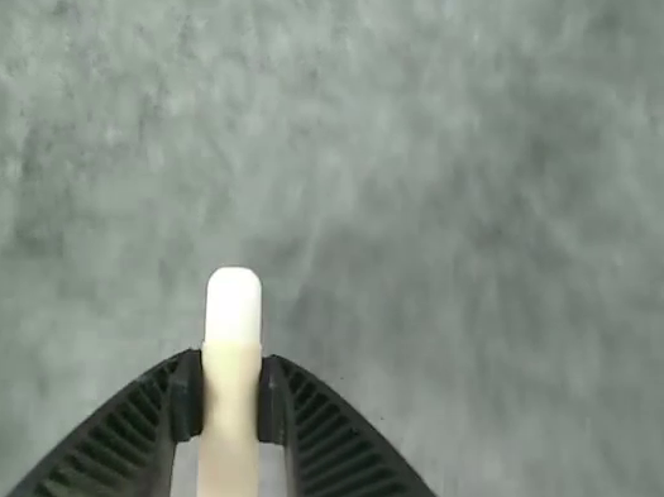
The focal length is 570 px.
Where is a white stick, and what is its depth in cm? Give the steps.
Pixel: (232, 342)
Edge pixels: (204, 424), (256, 426)
Size in pixels = sqrt((256 - 204)^2 + (426 - 424)^2) = 52 px
Actual size ≈ 1.2 cm
Depth = focal length * actual size / size in pixels = 570 * 1.2 / 52 = 13.2 cm
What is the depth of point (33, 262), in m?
0.143
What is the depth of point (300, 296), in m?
0.146
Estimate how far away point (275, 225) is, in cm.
14.4
